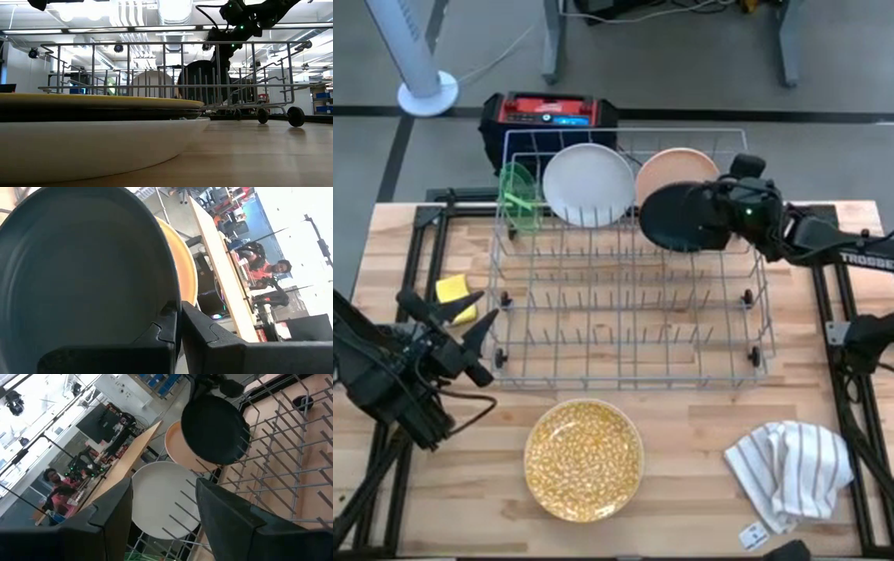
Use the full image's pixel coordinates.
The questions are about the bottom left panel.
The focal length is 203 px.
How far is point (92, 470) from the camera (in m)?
3.061
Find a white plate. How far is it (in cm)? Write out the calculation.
Position in the image: (159, 500)
Edge pixels: (166, 461), (166, 539)
Apparent size = 539 − 461 = 78 px
Actual size ≈ 19.0 cm
Depth = focal length × actual size ÷ apparent size = 203 × 19.0 ÷ 78 = 49.4 cm
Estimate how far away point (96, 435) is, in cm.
304.6
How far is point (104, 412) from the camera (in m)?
3.173
